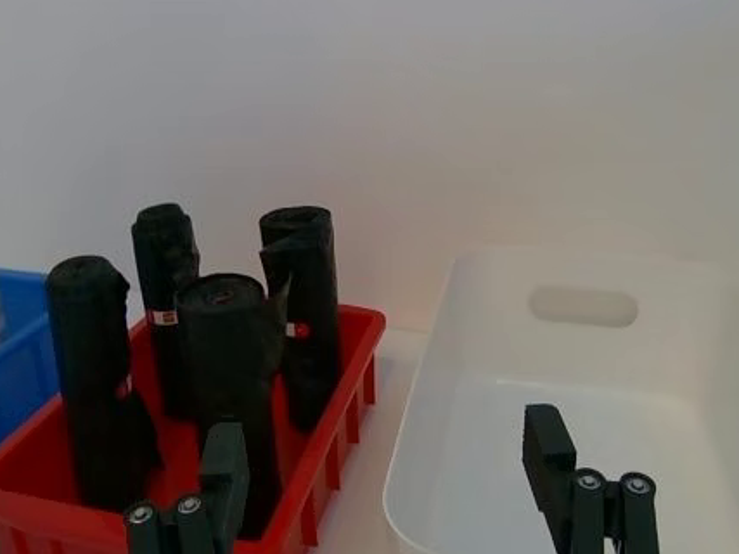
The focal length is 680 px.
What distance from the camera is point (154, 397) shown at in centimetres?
51.0

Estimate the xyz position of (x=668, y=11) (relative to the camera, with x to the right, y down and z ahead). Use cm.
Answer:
(20.6, -18.3, 45.3)

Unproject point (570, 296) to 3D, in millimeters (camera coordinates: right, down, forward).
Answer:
(150, 14, 511)

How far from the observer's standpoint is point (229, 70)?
0.563 m

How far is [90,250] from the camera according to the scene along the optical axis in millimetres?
695

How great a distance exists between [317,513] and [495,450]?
0.439ft

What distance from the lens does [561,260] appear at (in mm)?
504

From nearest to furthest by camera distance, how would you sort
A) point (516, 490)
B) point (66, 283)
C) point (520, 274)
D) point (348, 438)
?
point (66, 283)
point (516, 490)
point (348, 438)
point (520, 274)

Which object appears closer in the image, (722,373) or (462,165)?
(722,373)

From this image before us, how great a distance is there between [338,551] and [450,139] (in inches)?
12.18

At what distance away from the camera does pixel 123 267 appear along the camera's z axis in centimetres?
69.4

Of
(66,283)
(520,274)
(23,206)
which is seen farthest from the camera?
(23,206)

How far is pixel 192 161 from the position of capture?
2.012 ft

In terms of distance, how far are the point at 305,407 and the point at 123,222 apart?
308 mm

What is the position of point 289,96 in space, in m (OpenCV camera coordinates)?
(-0.067, -0.151, 0.559)

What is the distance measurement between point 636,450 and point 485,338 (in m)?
0.131

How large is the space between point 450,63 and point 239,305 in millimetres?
279

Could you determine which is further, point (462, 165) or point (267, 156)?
point (267, 156)

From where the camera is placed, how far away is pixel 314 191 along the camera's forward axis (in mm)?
593

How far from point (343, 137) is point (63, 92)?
274 mm

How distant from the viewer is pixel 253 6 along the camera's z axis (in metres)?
0.532

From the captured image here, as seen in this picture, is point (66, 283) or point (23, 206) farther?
point (23, 206)

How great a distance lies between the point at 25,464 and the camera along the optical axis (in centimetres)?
39.5
